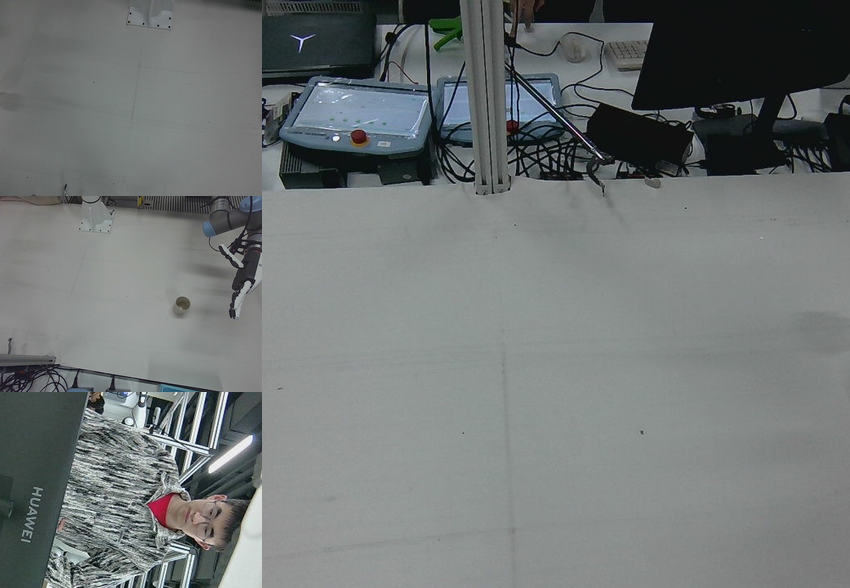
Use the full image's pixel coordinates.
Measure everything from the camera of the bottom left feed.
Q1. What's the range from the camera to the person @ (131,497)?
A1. 1.36 m.

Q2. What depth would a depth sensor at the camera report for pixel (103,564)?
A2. 1.42 m.

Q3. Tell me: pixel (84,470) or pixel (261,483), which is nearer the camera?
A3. Pixel (261,483).

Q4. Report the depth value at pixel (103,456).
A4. 1.35 m.

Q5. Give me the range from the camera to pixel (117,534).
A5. 1.37 m.

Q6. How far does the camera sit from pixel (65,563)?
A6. 1.45 m.

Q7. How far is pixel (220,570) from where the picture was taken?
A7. 0.10 m.

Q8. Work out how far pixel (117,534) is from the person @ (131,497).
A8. 0.14 m.

